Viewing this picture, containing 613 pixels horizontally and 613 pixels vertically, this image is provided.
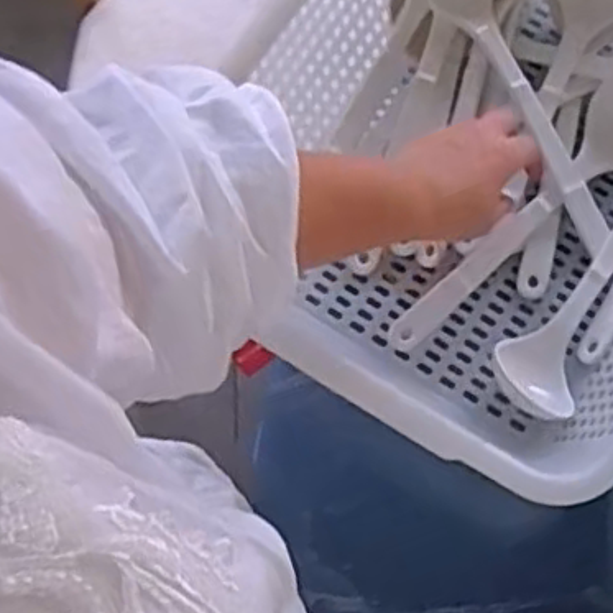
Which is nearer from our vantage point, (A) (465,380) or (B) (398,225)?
(B) (398,225)

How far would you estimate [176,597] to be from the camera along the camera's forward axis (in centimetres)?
24.8

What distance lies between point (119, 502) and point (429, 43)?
0.533 m

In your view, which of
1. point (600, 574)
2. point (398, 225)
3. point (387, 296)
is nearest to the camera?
point (398, 225)

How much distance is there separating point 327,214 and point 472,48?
0.283 m

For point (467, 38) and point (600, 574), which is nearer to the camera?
point (600, 574)

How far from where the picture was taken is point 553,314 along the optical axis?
2.198 feet

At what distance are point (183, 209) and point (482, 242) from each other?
1.125 ft

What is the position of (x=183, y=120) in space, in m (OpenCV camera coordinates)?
(-0.053, -0.081, 0.426)

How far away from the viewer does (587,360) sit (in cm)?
65.0

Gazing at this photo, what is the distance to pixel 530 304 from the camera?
2.216 feet

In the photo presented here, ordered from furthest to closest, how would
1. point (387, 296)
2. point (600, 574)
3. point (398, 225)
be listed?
1. point (387, 296)
2. point (600, 574)
3. point (398, 225)

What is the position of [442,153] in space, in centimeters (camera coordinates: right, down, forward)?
(8.4, -9.3, 57.6)

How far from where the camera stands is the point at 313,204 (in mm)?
482

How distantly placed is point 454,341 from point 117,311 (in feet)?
1.220

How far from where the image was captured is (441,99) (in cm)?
70.3

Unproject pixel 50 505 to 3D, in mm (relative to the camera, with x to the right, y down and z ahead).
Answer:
(-60, 47, 226)

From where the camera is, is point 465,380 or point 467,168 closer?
point 467,168

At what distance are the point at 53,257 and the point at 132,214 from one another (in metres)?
0.078

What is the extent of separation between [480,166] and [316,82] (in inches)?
7.13

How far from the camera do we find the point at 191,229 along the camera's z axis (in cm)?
38.2

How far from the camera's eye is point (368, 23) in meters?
0.717

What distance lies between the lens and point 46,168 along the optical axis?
1.105 ft
